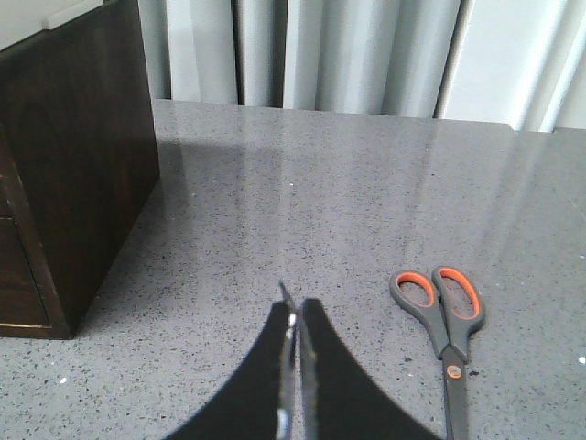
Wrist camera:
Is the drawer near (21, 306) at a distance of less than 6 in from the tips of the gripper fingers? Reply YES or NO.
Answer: NO
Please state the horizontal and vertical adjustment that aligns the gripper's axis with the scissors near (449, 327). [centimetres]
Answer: Right 12.6 cm, then down 14.6 cm
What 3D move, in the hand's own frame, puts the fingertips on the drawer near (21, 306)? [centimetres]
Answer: Left 19.4 cm, then down 10.6 cm, then forward 18.2 cm
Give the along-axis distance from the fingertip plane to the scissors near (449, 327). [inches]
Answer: 8.2 in
